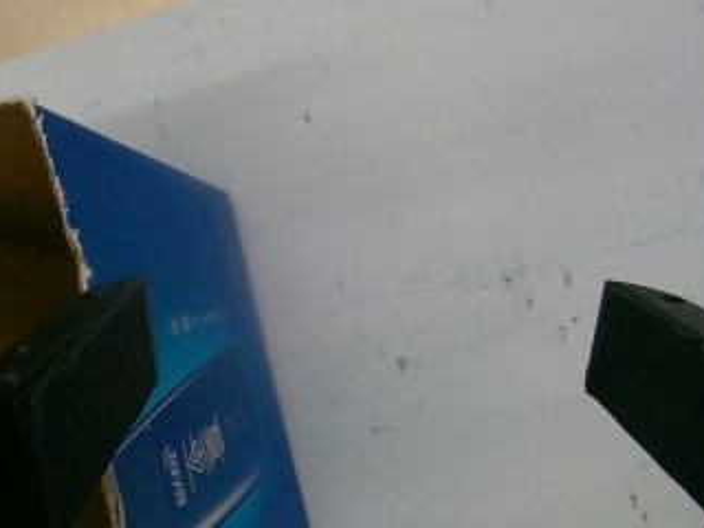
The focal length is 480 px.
Query: Distance of the point at <592, 106> from the lens? [m]
Result: 0.271 m.
Query: Please report the distance between the lens and the point at <225, 243>. [m]
Result: 0.265 m.
Query: Let me know the depth of the point at <555, 421>. [m]
Result: 0.274 m.
Query: Estimate depth: the point at <467, 254>. [m]
Result: 0.278 m.
Query: How far away from the viewer does the point at <342, 379> sit? [m]
Result: 0.285 m.
Query: Say the depth of the point at <342, 302>. [m]
Result: 0.285 m.
